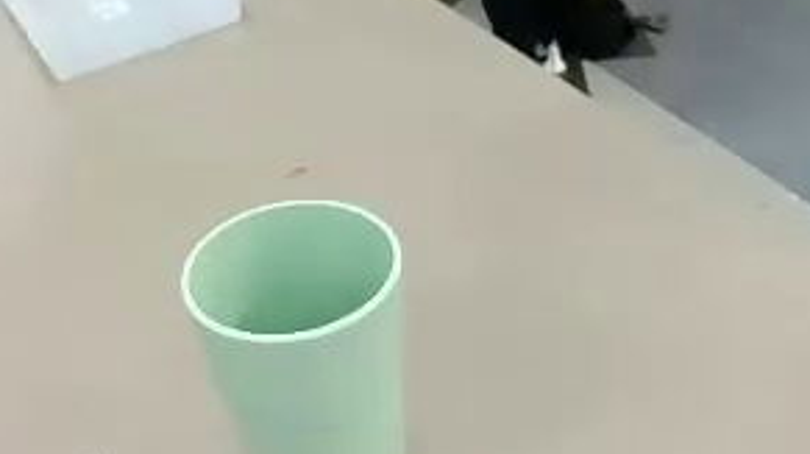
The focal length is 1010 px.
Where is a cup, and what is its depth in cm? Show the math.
Location: (304, 380)
Edges: (217, 386), (401, 382)
Apparent span = √((401 − 217)² + (386 − 382)²) = 184 px
Physical span ≈ 7.3 cm
Distance from the camera = focal length × physical span ÷ apparent span = 1010 × 7.3 ÷ 184 = 40.1 cm
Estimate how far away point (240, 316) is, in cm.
42.6
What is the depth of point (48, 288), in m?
0.65
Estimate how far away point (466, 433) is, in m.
0.52
